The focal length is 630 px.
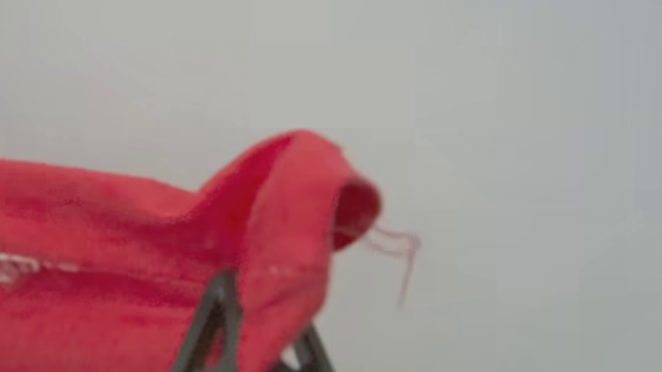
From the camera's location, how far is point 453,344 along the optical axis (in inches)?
16.60

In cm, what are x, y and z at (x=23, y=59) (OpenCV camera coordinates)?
(-18.3, -7.7, 36.5)

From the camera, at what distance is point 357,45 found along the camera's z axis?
0.360 m

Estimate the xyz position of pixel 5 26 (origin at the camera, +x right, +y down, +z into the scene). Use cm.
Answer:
(-19.1, -9.5, 36.0)

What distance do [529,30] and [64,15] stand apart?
10.08 inches

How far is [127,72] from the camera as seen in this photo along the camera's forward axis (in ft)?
1.203

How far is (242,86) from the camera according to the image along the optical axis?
0.368 meters

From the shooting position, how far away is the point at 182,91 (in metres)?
0.369

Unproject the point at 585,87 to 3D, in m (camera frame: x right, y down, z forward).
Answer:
(0.135, -0.052, 0.364)

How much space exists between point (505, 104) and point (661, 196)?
4.18 inches

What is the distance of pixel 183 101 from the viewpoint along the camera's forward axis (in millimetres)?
371

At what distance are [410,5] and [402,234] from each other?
5.20 inches

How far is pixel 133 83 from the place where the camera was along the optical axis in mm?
368

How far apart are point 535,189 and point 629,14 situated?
10.1 cm

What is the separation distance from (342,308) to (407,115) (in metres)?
0.132

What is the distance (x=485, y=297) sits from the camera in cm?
40.9

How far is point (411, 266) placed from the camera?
403mm

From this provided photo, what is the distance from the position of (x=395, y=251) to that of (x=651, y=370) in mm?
186
